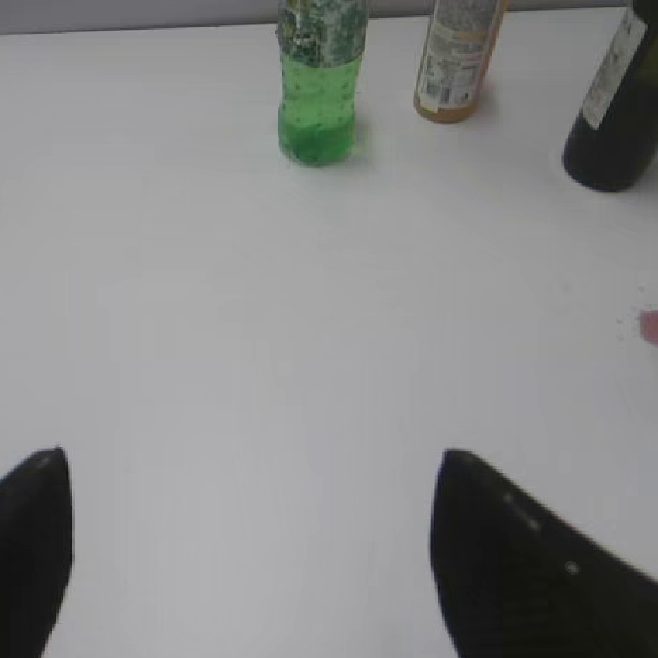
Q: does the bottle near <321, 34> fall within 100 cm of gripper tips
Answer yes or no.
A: yes
